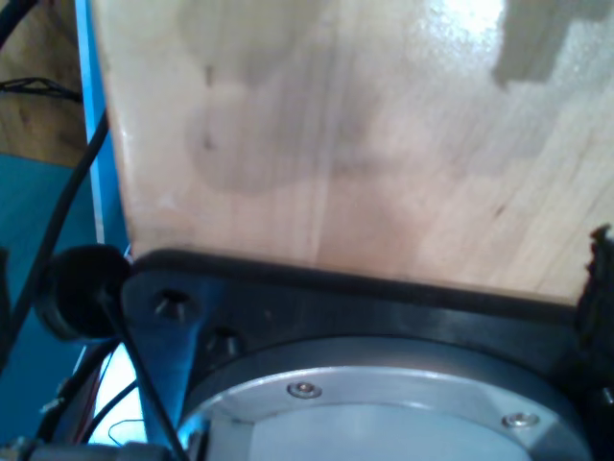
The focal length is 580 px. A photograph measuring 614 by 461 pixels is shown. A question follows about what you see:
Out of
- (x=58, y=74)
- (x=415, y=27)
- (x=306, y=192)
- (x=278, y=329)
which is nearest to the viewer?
(x=415, y=27)

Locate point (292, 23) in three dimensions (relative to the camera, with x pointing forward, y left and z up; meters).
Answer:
(0.095, 0.002, 0.034)

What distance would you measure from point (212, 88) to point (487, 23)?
0.156ft

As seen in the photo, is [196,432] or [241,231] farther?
[196,432]

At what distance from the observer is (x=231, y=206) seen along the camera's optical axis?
12.4 cm

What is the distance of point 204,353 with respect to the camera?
15.5 centimetres

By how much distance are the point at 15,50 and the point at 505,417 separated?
2.931 feet

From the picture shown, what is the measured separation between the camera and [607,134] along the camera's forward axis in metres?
0.105

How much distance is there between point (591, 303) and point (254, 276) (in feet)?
0.245

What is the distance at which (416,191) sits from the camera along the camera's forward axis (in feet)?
0.386

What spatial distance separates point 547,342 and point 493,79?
72 mm

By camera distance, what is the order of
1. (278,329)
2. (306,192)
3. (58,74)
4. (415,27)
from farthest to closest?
(58,74) → (278,329) → (306,192) → (415,27)

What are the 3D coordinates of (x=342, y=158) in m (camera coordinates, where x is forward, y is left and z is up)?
(0.113, -0.007, 0.015)

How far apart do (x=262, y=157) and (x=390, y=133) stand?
25 millimetres

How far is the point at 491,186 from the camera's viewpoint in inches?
4.53

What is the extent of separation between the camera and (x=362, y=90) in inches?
4.04

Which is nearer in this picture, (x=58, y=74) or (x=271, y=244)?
(x=271, y=244)

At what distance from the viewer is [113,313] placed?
15.1 cm

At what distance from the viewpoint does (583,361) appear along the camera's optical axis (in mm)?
146

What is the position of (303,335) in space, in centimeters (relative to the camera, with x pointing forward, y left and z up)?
(14.4, 0.0, -2.5)

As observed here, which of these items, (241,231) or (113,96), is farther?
(241,231)

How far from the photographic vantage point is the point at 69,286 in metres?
0.147

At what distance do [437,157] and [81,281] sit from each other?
0.309 ft
